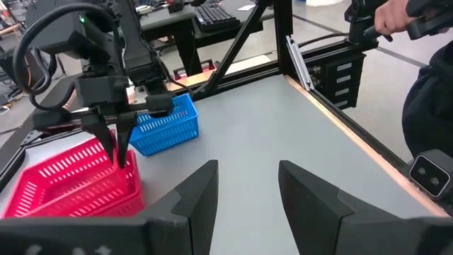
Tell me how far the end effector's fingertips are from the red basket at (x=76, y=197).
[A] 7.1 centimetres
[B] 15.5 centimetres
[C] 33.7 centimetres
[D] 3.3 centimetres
[C]
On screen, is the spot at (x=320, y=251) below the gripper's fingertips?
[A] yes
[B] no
[A]
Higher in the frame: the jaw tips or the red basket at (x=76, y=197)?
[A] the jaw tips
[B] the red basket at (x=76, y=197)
[A]
